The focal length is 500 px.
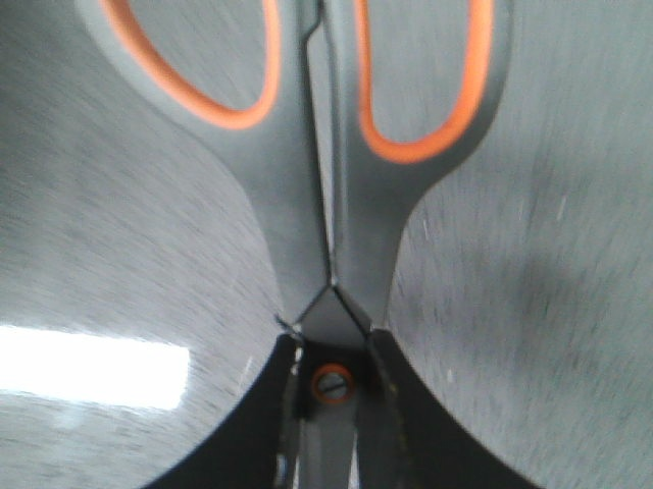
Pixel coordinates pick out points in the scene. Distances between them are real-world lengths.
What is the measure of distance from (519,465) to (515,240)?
0.132 m

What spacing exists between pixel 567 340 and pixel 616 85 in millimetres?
167

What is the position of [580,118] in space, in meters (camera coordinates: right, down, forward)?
(0.159, -0.073, 0.320)

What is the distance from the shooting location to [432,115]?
310mm

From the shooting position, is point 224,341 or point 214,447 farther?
point 224,341

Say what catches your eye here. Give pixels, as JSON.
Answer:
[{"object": "scissors", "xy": [327, 183]}]

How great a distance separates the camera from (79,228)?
11.04 inches

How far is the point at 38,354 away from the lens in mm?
272

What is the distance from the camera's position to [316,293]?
0.100 m

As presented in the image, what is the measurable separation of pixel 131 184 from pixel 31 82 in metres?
0.081

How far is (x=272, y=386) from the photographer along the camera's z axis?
0.089 m

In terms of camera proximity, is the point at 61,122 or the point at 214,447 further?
the point at 61,122

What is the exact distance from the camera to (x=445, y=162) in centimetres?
9.2

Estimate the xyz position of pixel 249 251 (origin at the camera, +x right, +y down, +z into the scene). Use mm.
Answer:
(-47, 10, 289)

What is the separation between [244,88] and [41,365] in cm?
19.1

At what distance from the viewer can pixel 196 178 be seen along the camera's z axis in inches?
11.40

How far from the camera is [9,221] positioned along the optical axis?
0.277 metres

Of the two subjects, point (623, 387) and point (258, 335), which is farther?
point (623, 387)
